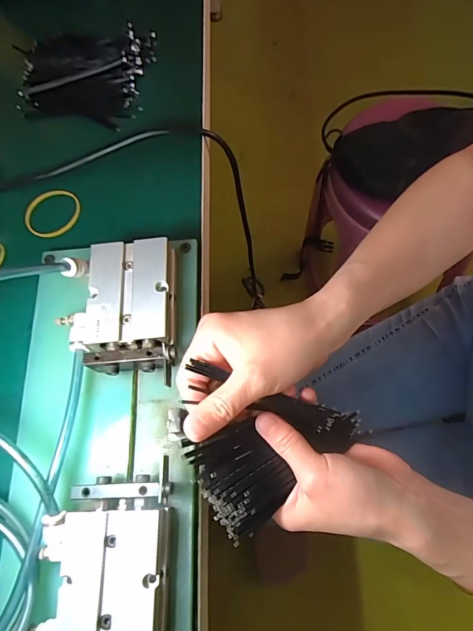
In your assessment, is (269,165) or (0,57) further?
(269,165)

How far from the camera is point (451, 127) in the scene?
0.60 metres

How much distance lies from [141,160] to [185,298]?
0.13 m

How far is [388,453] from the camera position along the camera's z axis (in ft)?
0.73

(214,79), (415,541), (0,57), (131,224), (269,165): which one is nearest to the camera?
(415,541)

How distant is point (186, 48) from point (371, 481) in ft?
1.38

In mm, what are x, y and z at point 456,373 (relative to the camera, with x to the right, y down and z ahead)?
(286, 77, 444)

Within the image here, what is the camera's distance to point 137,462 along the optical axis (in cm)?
23.7

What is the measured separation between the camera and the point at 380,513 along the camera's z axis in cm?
18.7

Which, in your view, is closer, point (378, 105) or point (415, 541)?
point (415, 541)

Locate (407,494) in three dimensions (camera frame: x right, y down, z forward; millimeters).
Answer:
(102, 107, 197)

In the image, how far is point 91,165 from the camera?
1.130ft

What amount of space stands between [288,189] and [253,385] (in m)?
1.32

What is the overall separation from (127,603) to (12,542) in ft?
0.27

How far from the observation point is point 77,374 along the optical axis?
0.26m

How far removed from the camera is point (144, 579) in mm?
190

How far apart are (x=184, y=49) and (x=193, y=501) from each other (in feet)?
1.33

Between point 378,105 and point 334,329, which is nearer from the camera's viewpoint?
point 334,329

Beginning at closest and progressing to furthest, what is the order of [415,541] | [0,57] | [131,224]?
[415,541]
[131,224]
[0,57]

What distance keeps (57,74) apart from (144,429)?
33.5cm

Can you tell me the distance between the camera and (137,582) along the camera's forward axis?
19.0 cm

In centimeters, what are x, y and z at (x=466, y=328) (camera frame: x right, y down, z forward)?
(27.1, 1.7, 40.9)

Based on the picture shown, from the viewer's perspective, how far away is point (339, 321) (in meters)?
0.23
